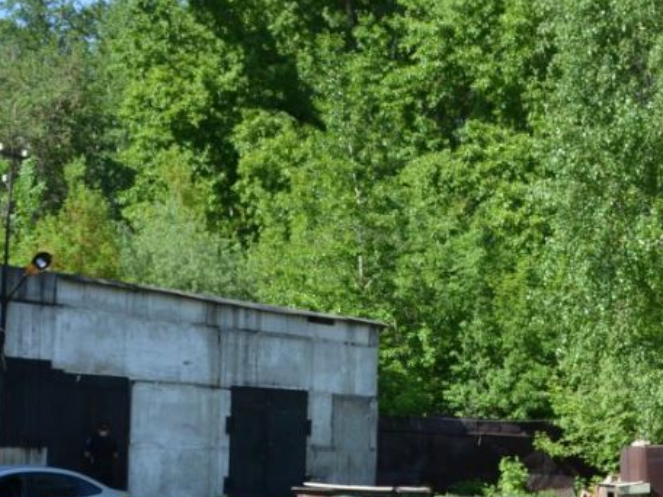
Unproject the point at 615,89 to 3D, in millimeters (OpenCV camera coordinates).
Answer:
(4690, -2636, 25258)

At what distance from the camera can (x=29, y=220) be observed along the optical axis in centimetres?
4510

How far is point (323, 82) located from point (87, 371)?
2089cm

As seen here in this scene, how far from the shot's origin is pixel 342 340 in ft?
104

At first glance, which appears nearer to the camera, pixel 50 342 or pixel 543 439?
pixel 50 342

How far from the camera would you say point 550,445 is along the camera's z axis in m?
34.5

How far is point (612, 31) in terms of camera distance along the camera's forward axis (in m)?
25.6

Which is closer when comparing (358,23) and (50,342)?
(50,342)

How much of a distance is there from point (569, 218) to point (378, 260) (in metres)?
11.5

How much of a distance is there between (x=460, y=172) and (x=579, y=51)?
15865 mm

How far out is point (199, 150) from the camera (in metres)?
48.9

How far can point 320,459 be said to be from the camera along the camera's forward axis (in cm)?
3113

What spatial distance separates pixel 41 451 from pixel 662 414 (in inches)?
396

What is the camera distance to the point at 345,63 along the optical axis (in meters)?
46.4

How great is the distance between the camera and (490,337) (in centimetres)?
3625

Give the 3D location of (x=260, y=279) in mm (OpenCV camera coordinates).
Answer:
(-1712, 768, 38861)

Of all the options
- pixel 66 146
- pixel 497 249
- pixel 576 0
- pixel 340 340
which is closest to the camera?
pixel 576 0

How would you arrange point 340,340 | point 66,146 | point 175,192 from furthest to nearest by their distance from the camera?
point 66,146, point 175,192, point 340,340

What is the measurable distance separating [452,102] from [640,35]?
19603 millimetres

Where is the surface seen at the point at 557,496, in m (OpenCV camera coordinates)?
(4.98, 5.48, 34.01)

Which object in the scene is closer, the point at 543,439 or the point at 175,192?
the point at 543,439

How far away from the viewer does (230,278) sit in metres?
38.6

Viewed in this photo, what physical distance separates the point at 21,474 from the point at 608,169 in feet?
33.1
